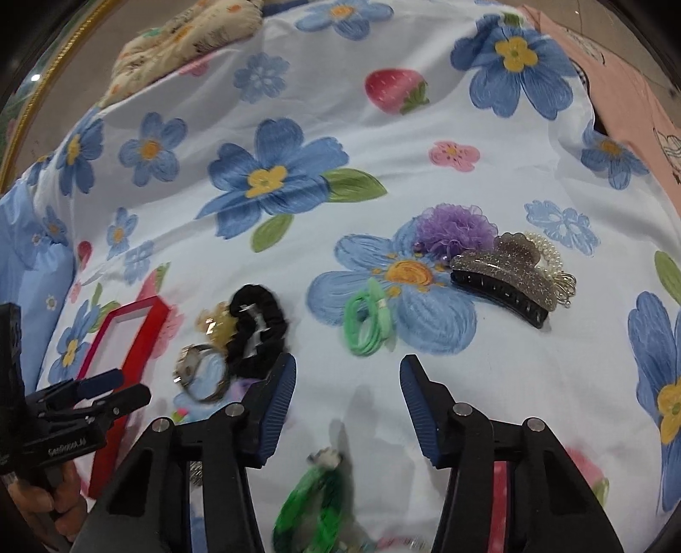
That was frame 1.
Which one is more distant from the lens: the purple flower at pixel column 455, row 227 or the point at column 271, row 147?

point at column 271, row 147

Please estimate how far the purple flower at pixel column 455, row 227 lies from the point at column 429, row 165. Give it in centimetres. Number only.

17.9

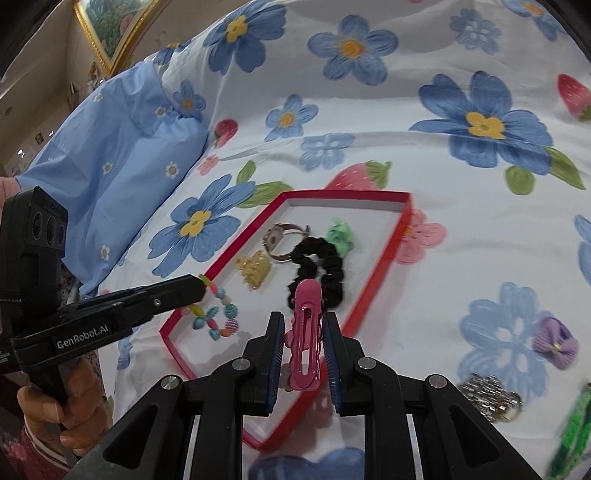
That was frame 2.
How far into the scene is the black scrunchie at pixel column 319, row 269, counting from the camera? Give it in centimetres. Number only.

24.9

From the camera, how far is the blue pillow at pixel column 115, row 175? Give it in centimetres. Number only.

61.5

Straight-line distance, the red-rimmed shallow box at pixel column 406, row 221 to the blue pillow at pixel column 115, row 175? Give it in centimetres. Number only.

84.8

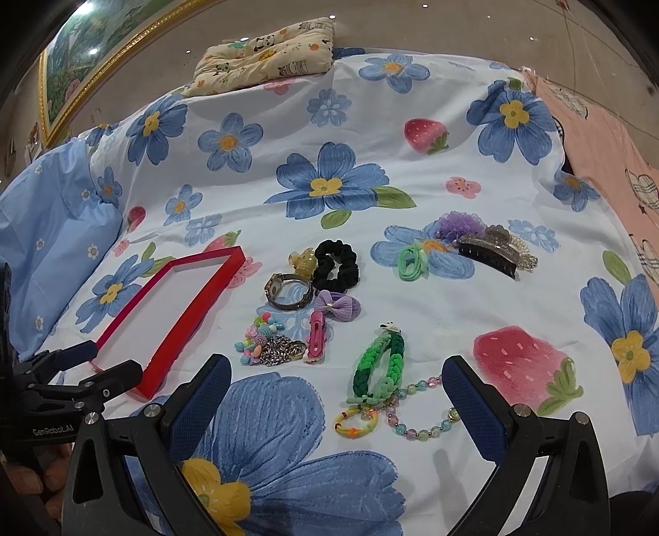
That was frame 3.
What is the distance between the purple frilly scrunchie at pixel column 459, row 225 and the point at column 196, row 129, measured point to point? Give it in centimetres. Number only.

67.9

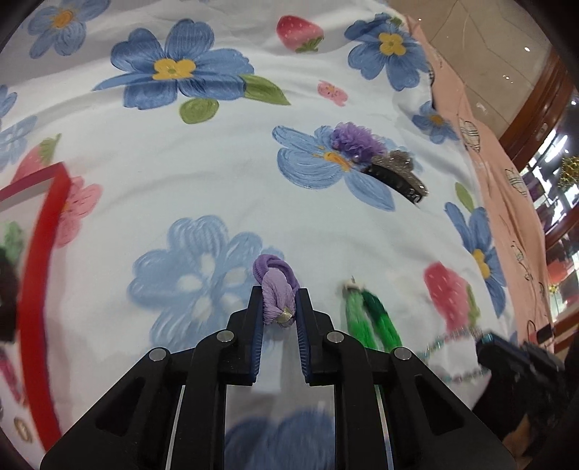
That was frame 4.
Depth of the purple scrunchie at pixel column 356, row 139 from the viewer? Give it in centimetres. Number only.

26.4

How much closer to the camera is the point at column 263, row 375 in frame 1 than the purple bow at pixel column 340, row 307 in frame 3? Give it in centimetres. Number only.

7.7

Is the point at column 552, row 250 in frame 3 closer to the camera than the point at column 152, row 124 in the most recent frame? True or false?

false

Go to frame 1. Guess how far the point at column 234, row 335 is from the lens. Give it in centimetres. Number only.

21.7

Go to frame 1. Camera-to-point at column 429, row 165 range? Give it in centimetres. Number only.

33.8

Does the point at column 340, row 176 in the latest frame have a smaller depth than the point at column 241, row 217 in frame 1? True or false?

true

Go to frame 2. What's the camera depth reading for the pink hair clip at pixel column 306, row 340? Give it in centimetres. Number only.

11.0

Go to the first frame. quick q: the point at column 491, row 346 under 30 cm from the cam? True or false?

true

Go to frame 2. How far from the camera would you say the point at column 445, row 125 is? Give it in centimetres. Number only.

32.2

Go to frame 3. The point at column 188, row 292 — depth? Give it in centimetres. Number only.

38.3

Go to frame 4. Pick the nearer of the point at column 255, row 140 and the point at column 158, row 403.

point at column 158, row 403

